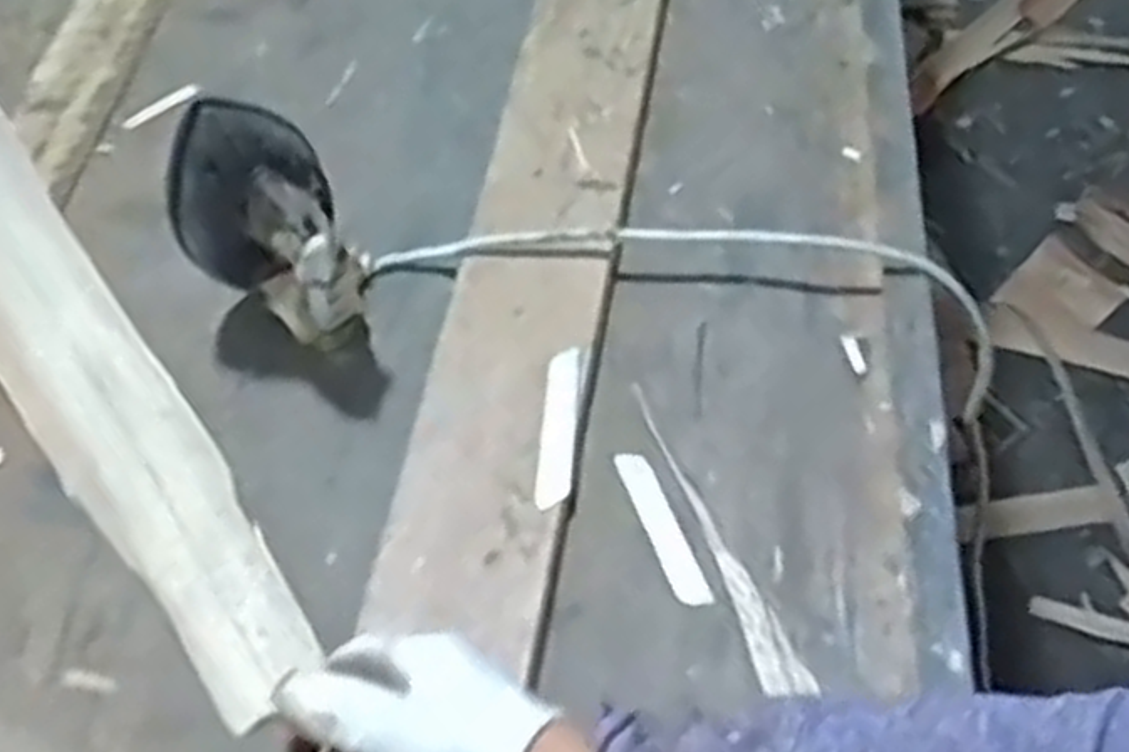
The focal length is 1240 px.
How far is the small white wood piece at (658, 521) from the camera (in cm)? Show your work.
Opposite edges: (625, 453), (699, 607)
True span ≈ 10.0 cm
Span in pixels = √((699 − 625)² + (607 − 453)²) = 171 px
Distance = focal length × true span ÷ span in pixels = 1240 × 10.0 ÷ 171 = 72.5 cm
